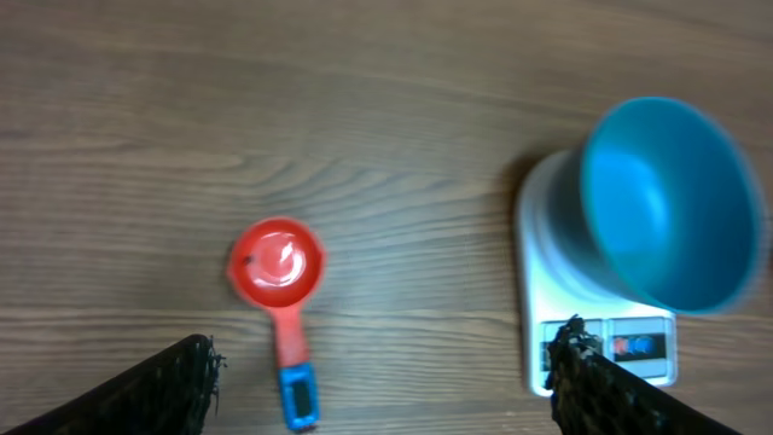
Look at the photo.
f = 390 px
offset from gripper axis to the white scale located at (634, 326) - right 22.6 cm / down 17.4 cm
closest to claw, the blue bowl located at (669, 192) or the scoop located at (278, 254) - the scoop
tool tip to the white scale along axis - 20.7 cm
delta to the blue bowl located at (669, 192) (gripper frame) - right 26.0 cm / down 6.4 cm / forward 26.3 cm
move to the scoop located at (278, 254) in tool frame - left 7.8 cm / down 7.5 cm / forward 17.0 cm
